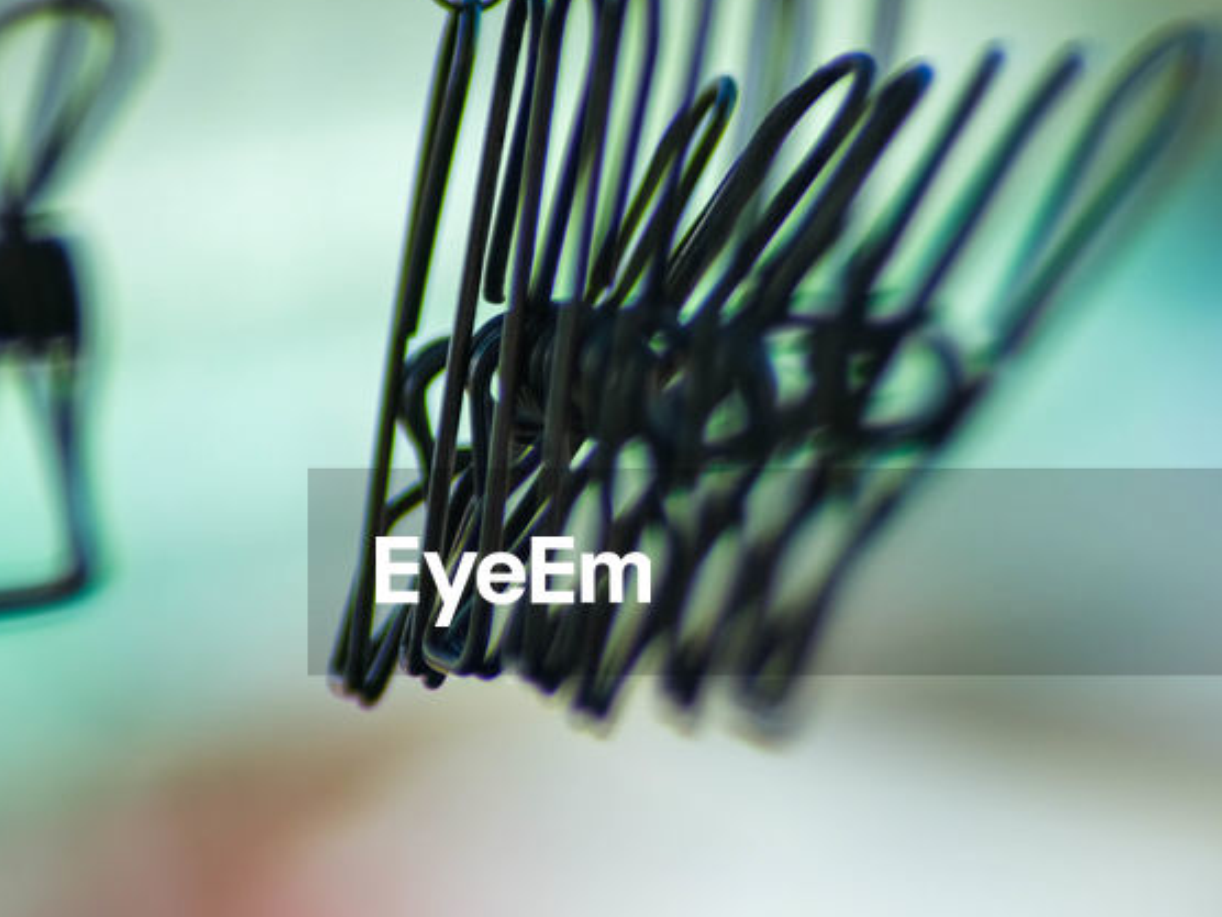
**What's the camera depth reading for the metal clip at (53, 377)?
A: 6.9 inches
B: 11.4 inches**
B

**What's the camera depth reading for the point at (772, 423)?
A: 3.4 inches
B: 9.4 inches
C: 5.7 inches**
B

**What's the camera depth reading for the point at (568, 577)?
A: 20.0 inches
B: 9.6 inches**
B

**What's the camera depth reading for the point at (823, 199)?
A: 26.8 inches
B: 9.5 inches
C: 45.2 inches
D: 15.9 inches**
B

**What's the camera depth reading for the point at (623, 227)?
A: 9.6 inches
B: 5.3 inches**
A

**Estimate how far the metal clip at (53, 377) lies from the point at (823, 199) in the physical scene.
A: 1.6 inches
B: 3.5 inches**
B

